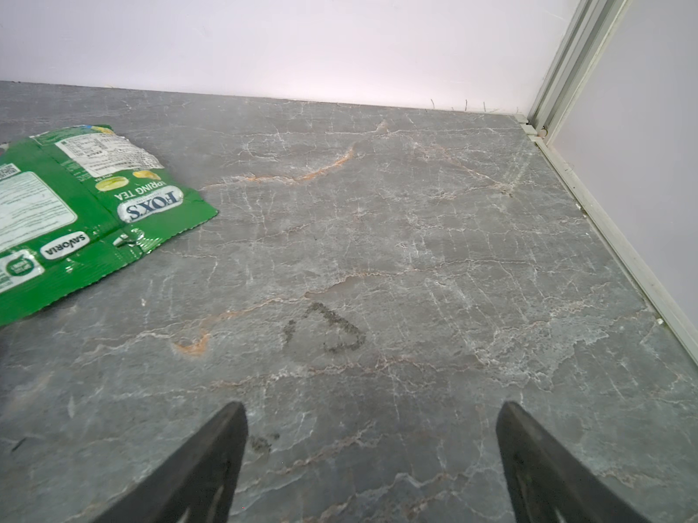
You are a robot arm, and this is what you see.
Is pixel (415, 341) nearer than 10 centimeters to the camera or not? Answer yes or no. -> no
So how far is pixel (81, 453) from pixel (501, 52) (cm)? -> 50.1 centimeters
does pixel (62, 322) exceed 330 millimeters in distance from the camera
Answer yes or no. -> no
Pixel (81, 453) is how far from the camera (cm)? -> 14.8 centimeters
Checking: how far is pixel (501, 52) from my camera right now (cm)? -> 35.1 centimeters
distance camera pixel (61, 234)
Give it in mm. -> 194 millimeters
